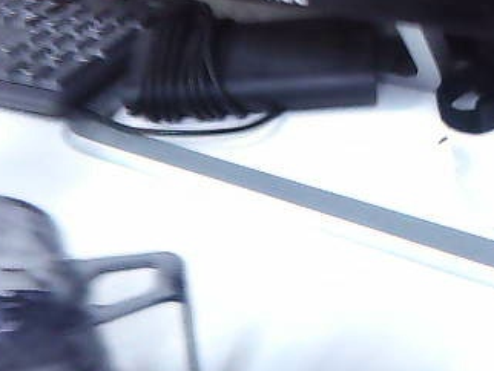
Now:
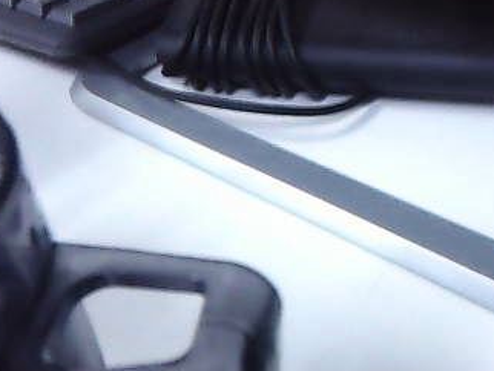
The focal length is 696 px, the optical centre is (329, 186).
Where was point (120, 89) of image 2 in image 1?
[99, 130]
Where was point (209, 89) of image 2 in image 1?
[163, 121]
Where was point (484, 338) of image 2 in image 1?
[353, 260]
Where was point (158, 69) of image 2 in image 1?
[124, 111]
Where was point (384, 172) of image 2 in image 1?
[290, 165]
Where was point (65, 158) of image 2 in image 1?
[69, 185]
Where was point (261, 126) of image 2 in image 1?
[203, 144]
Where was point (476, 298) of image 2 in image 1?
[349, 237]
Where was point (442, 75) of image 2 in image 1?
[326, 91]
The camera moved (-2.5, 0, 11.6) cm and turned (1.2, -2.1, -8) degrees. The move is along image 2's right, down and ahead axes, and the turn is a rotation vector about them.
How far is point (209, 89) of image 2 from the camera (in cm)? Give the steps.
Same point in image 1: (163, 121)
Lens distortion: small
With the camera's turn undone = (163, 121) rotated by (-1.2, 2.1, 8) degrees = (199, 116)
Parallax in y = 116 - 89 = 27 px
Pixels from centre = 116 - 186 = -70 px
Depth = (focal length * move down - pixels from centre * move ahead) / parallax = (696 * 0 - (-70) * 11.6) / 27 = (0 - (-812)) / 27 = 812 / 27 = 30.1 cm
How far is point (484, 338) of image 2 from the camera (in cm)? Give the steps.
Same point in image 1: (353, 260)
Lens distortion: small
With the camera's turn undone = (353, 260) rotated by (-1.2, 2.1, 8) degrees = (367, 279)
Parallax in x = 367 - 484 = -117 px
Pixels from centre = 367 - 329 = 38 px
Depth = (focal length * move right - pixels from centre * move ahead) / parallax = (696 * (-2.5) - 38 * 11.6) / (-117) = (-1740 - 440.8) / (-117) = -2180.8 / (-117) = 18.6 cm
